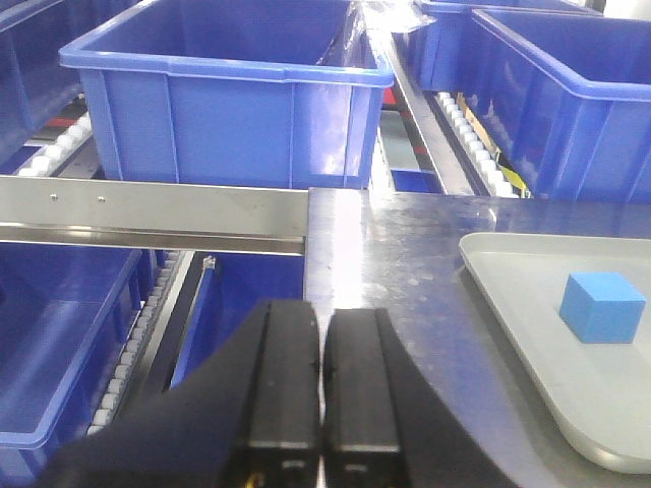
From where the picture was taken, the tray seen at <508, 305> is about 375 mm away.
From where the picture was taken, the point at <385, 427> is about 76 mm away.
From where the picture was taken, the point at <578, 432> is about 249 mm away.
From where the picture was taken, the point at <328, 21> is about 949 mm away.
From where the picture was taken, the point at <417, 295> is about 389 mm away.
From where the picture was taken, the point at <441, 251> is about 456 mm away.
